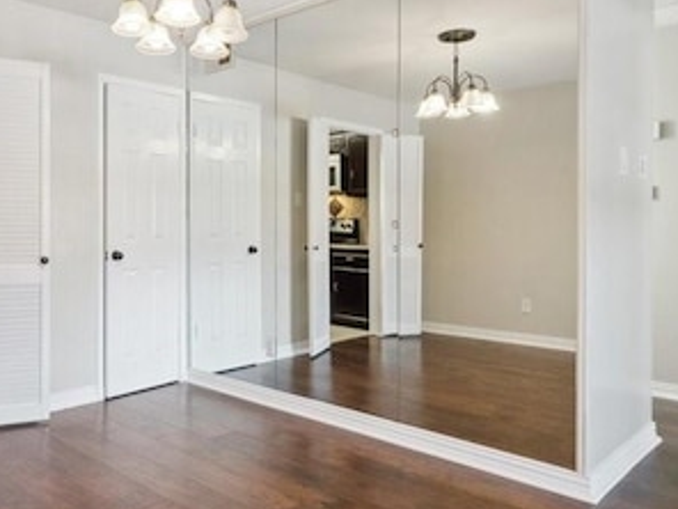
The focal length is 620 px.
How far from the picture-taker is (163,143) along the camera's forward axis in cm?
435

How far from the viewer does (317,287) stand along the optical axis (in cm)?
404

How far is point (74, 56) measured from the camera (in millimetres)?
3772

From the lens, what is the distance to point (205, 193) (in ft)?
14.7

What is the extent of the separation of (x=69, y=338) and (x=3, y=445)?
0.86 meters

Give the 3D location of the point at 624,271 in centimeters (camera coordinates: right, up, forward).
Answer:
(136, -8, 338)

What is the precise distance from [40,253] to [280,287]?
159 cm

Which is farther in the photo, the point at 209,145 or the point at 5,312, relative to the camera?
the point at 209,145

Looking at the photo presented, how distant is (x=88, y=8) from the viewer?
12.0 feet

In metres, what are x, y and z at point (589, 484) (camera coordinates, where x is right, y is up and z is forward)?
(1.04, -0.99, 2.92)

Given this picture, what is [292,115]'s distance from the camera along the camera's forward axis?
4.11 meters

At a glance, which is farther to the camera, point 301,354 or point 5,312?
point 301,354

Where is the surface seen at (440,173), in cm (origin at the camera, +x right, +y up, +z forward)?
(52, 45, 358)

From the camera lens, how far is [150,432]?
3448 mm

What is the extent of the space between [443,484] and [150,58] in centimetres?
328

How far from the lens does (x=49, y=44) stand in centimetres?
364

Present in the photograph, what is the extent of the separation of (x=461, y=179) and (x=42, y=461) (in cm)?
264

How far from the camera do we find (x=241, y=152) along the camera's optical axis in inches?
173

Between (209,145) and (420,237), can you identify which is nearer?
(420,237)

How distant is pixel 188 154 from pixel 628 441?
3.22 meters

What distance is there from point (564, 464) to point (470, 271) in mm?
1055
